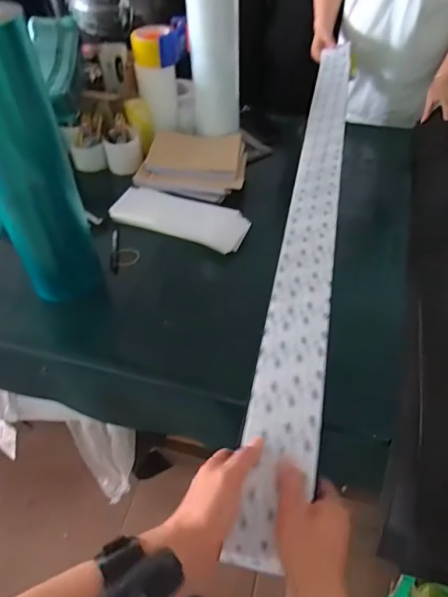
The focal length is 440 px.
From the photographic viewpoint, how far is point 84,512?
4.502ft

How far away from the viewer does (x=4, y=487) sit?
1.336 m

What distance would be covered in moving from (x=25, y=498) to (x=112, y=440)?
0.450 metres

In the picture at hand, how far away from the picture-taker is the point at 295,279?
0.623 m

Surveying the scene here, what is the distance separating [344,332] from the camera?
4.043 ft

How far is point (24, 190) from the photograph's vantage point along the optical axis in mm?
668

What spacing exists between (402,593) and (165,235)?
34.46 inches

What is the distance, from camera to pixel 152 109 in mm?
1065

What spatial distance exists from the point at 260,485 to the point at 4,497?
120.1cm

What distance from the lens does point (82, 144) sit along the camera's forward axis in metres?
1.076

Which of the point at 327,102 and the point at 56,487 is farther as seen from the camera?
the point at 56,487

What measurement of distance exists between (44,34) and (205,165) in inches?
18.75

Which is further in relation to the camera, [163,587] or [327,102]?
[327,102]

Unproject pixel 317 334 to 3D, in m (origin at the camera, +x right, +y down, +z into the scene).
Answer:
(0.118, 0.045, 0.551)

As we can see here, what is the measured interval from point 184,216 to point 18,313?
0.382m

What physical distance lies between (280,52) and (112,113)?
75.5 cm

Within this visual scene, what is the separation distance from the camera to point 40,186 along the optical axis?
0.678 metres

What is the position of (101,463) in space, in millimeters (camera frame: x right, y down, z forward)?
(-328, 439, 1183)

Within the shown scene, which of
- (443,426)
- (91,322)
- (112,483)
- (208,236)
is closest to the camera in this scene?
(443,426)

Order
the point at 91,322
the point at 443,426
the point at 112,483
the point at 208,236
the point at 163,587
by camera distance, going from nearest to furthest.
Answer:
the point at 163,587 < the point at 443,426 < the point at 91,322 < the point at 208,236 < the point at 112,483

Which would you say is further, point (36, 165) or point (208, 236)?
point (208, 236)

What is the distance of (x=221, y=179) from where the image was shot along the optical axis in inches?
38.25

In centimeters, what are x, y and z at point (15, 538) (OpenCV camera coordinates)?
(-61.8, 71.0, 132.1)
